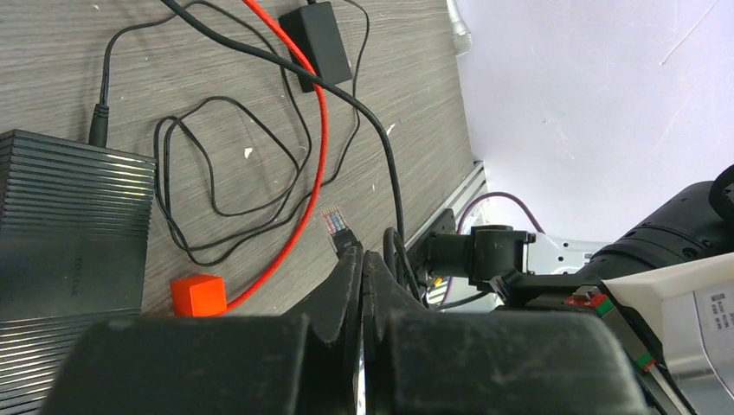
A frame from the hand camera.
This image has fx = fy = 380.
### State the lateral offset of the orange cube with respect to the gripper tips.
4.3 inches to the left

### How far is the orange cube from me, looking through this camera?
around 9.6 inches

### Where does the black power brick sit, left or right, with respect to the gripper?
left

### Would moving the gripper 4.1 inches in its pointing direction leave it still before the black power brick?
yes

